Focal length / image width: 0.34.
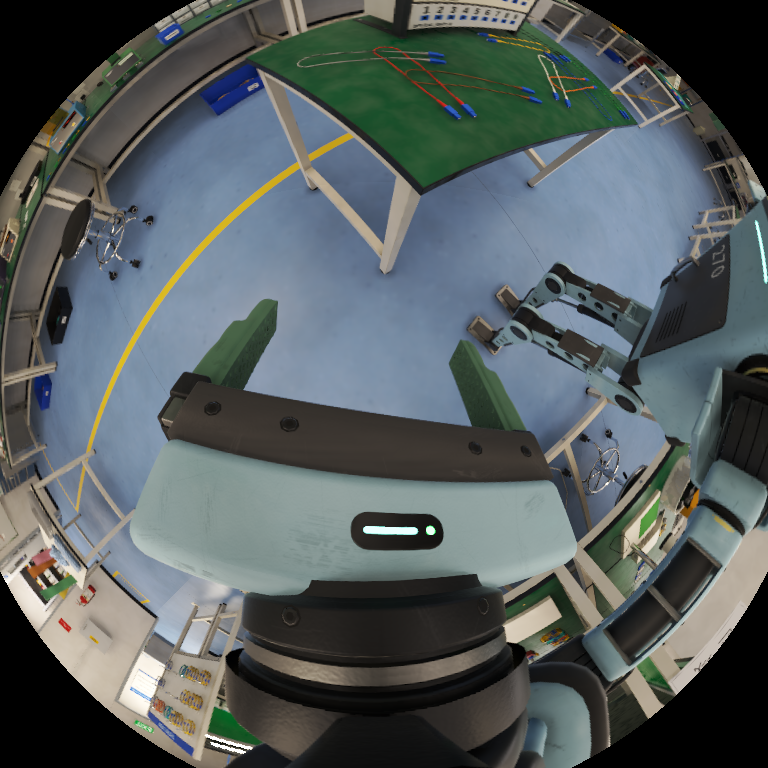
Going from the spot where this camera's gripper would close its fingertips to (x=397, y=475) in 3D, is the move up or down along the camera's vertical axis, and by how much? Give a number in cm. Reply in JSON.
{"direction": "down", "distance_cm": 5.1}

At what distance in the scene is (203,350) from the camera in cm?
108.9

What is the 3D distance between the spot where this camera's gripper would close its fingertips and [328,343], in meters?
1.02

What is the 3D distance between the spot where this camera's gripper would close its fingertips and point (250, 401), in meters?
0.10

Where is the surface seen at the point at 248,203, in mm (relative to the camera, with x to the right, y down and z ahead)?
(-682, -909, 946)

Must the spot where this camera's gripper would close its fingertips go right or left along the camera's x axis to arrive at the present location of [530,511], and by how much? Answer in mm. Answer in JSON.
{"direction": "right", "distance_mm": 47}

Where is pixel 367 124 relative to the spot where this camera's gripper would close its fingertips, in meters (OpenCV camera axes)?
(-0.019, -0.395, 0.119)

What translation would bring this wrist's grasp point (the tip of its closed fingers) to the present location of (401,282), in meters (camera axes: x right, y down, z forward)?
(0.087, -0.423, 0.938)

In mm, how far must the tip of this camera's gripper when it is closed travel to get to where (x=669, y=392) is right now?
529

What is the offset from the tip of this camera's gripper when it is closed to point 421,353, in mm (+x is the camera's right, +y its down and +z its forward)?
(180, -109, 1010)

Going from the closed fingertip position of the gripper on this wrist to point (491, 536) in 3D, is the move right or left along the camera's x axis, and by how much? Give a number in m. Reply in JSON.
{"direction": "right", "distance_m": 0.033}

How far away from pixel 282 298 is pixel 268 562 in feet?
3.95

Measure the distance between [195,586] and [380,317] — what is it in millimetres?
3007

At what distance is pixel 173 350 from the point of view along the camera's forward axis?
107.3cm

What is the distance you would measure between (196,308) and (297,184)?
80.5 cm

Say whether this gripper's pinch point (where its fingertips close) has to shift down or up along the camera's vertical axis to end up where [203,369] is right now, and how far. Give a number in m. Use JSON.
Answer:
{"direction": "down", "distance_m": 0.025}

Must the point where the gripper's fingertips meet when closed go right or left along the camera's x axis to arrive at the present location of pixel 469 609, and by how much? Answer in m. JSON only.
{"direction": "right", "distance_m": 0.023}

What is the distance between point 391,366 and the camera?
1.17 metres

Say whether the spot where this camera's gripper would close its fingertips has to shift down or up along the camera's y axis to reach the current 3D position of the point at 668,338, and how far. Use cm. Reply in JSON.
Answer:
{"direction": "up", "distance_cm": 4.9}

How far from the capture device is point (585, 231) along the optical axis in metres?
1.05
